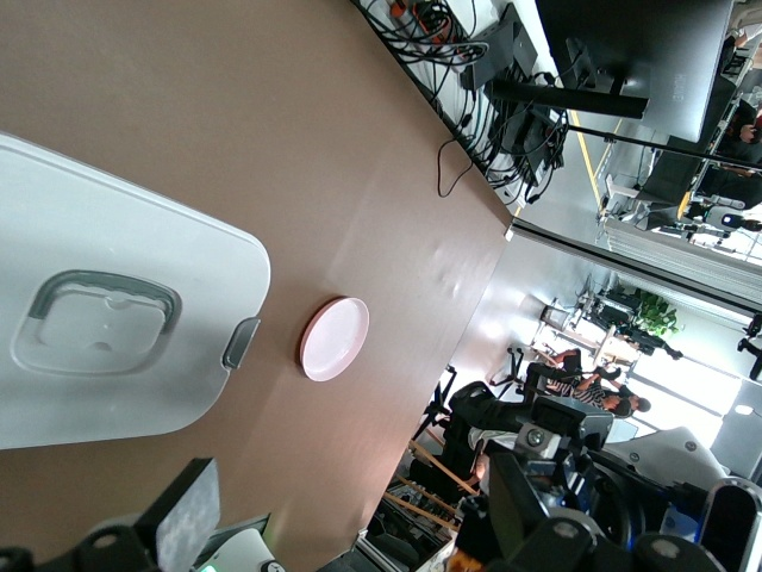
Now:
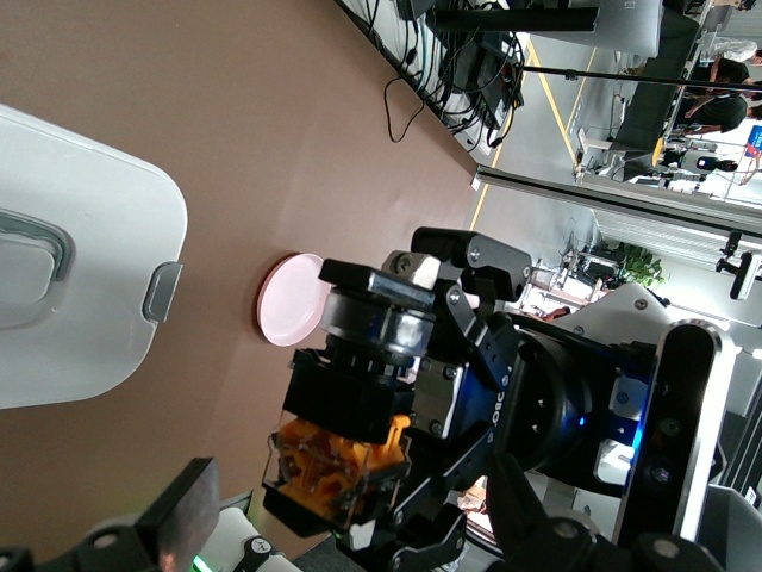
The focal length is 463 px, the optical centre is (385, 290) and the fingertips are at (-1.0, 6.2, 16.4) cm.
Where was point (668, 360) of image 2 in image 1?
[716, 511]
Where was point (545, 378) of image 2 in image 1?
[614, 506]
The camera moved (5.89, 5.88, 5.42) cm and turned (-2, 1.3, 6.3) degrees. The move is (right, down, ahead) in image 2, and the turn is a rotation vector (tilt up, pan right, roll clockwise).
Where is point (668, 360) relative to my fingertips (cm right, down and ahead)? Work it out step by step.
Same point in image 1: (716, 511)
Lens distortion: small
With the camera's turn undone = (716, 511) rotated by (2, -1.3, -6.3) degrees = (716, 452)
Shift in y = 452 - 360 = 92 px
Pixels from centre = 452 - 290 = 162 px
Depth = (focal length · move down - pixels from centre · move ahead) / shift = (463 · 5.88 - 162 · 5.42) / 92 = (2722.44 - 878.04) / 92 = 1844.4 / 92 = 20.0 cm
Right of the camera ≈ 12.4 cm
Down from the camera ≈ 3.0 cm
Offset = (right, down, depth) - fingertips = (12.4, 3.0, 20.0) - (-1.0, 6.2, 16.4) = (13.4, -3.2, 3.6) cm
Between the fingers? no
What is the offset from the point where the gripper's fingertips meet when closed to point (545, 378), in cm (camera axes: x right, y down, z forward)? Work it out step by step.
Same point in image 1: (614, 506)
Lens distortion: small
With the camera's turn undone = (614, 506) rotated by (2, -1.3, -6.3) degrees = (619, 459)
Shift in y = 459 - 378 = 81 px
Pixels from centre = 459 - 290 = 169 px
Depth = (focal length · move down - pixels from centre · move ahead) / shift = (463 · 5.88 - 169 · 5.42) / 81 = (2722.44 - 915.98) / 81 = 1806.46 / 81 = 22.3 cm
Right of the camera = (x - centre x) · depth / focal length = (545 - 385) · 22.3 / 463 = 7.7 cm
Down from the camera = (y - centre y) · depth / focal length = (378 - 290) · 22.3 / 463 = 4.2 cm
Offset = (right, down, depth) - fingertips = (7.7, 4.2, 22.3) - (-1.0, 6.2, 16.4) = (8.7, -2.0, 5.9) cm
Between the fingers? no
